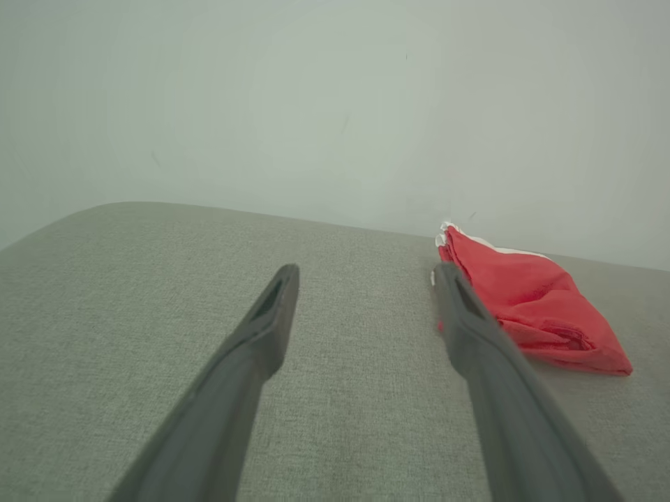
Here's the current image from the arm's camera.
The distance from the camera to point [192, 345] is 248 mm.
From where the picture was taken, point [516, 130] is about 566 mm away.
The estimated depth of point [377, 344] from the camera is 262 mm.
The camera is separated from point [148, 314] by 272 mm.
